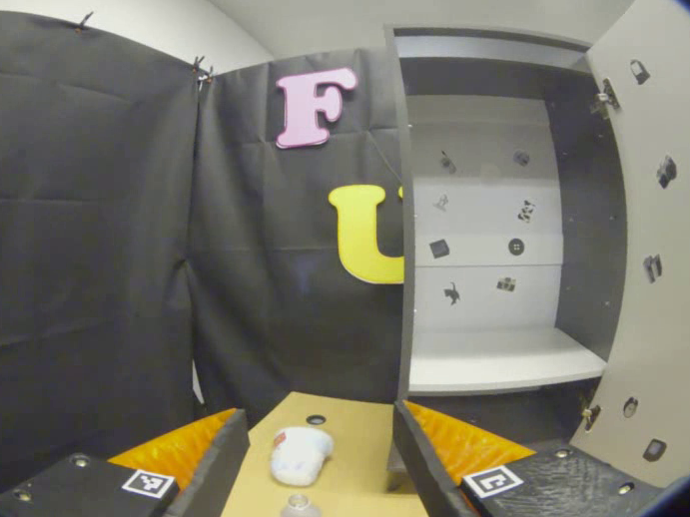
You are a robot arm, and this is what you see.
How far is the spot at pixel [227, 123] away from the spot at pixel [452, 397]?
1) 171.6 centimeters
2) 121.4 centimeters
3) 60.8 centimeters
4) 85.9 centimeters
2
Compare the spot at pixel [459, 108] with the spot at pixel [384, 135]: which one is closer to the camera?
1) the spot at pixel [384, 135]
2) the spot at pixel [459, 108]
2
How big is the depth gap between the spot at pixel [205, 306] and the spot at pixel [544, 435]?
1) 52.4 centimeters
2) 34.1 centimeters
1
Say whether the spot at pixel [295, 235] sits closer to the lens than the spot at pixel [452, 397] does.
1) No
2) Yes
1
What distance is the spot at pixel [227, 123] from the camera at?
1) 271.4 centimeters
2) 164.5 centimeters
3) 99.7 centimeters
3
